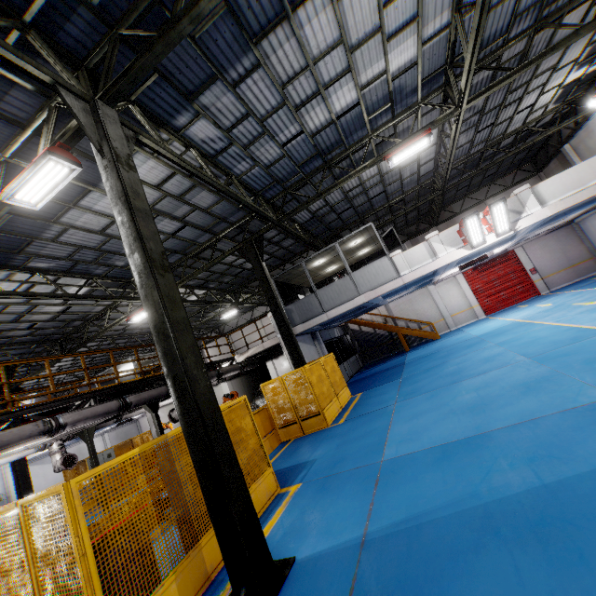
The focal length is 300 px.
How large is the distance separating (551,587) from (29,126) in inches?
407

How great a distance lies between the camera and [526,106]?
46.6 ft

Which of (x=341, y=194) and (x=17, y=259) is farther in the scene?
(x=341, y=194)

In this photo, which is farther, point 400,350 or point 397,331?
point 400,350

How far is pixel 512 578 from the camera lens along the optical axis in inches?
104

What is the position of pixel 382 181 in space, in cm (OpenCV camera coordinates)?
(430, -597, 1521)

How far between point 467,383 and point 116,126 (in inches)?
411

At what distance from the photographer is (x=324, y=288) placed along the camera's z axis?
15211mm

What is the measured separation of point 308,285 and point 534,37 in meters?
15.5

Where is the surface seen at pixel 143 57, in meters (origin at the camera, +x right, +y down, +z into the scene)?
(-2.61, -4.07, 5.04)

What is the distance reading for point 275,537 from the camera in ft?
16.1

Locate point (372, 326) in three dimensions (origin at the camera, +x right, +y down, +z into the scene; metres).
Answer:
(5.87, 2.22, 23.34)

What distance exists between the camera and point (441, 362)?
13008 millimetres

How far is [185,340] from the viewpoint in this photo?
14.7 feet

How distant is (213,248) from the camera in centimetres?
1365

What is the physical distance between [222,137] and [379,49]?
16.0ft

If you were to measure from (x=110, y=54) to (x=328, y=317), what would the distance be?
476 inches

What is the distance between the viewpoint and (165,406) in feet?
66.4

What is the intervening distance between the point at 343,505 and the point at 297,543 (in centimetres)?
95

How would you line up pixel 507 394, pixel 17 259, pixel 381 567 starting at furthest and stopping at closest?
pixel 17 259 > pixel 507 394 > pixel 381 567

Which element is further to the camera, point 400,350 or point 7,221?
point 400,350

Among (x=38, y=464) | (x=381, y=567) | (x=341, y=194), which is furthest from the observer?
(x=38, y=464)

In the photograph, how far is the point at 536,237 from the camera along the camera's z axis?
70.2 ft
